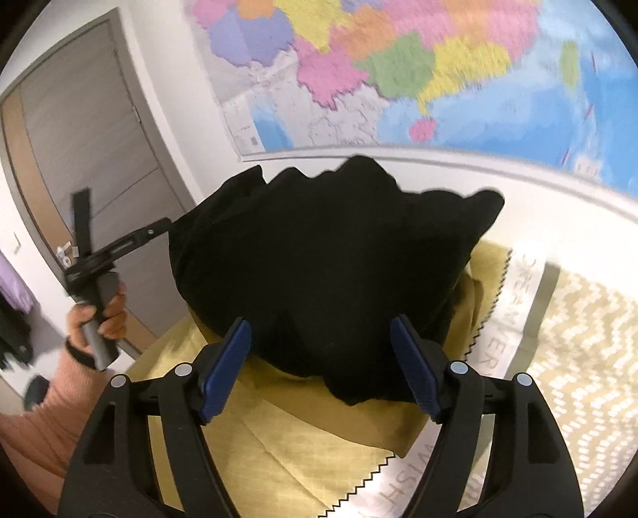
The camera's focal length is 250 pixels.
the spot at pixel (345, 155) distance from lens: 33 centimetres.
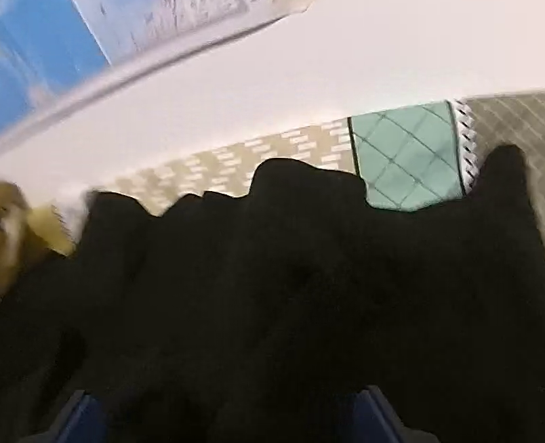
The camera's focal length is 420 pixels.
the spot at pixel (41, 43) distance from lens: 33 centimetres.
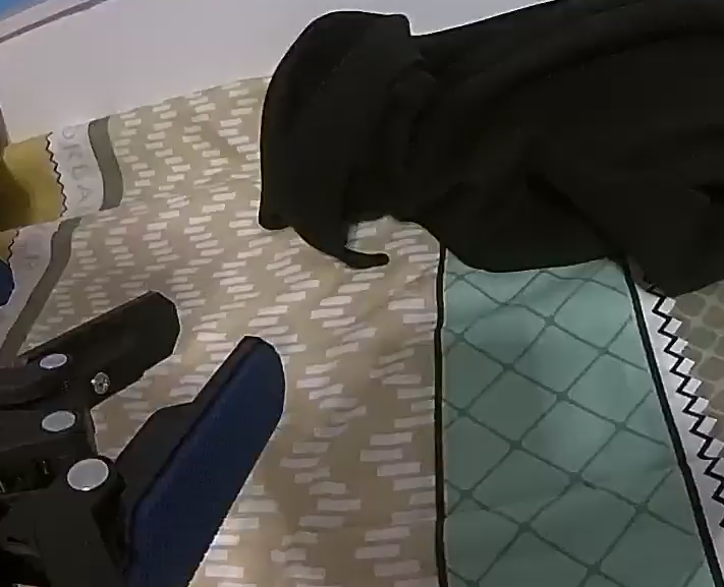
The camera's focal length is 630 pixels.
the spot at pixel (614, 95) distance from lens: 29 centimetres.
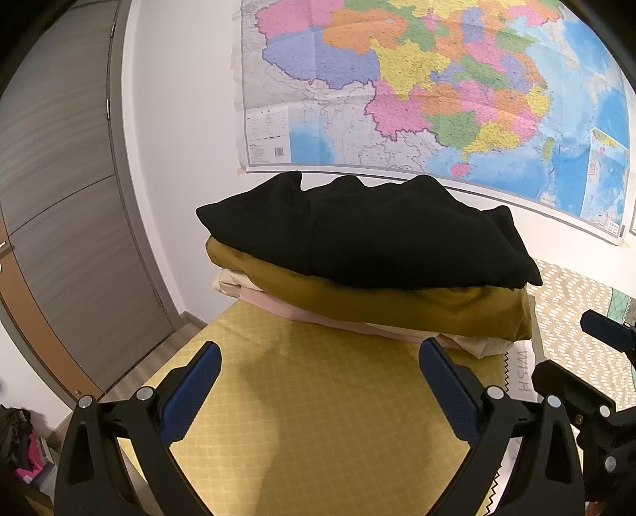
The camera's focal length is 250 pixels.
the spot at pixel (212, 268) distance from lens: 91 centimetres.
